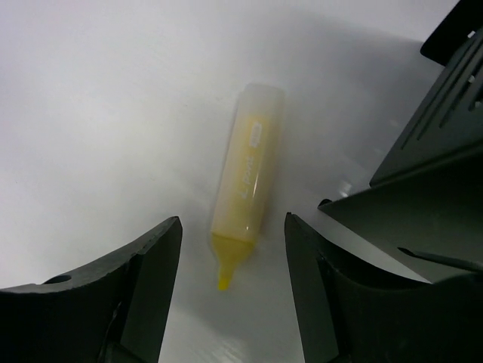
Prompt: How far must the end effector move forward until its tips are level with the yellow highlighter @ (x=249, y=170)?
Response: To be level with the yellow highlighter @ (x=249, y=170), the gripper must still advance 0.7 in.

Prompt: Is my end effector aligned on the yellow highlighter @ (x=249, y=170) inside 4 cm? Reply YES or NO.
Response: YES

